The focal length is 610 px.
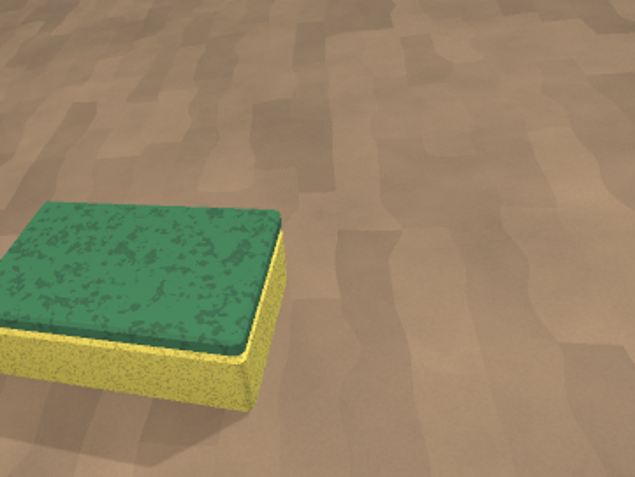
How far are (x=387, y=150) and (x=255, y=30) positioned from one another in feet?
0.545

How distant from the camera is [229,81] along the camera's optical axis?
33.3cm

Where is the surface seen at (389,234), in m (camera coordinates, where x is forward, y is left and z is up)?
(0.226, -0.023, 0.001)

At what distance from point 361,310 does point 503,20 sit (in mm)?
232

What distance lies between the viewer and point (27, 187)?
26.3 centimetres

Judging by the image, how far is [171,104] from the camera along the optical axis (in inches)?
12.50

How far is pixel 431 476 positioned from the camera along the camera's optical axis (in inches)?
6.12

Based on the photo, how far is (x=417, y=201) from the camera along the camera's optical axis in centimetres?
24.0

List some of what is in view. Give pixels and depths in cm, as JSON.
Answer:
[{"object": "sponge", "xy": [138, 300], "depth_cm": 16.1}]

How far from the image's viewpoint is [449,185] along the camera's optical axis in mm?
247

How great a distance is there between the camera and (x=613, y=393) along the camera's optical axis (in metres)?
0.174

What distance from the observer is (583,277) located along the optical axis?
0.679 feet

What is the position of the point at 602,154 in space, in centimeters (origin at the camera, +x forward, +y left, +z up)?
(25.8, -10.1, 3.1)
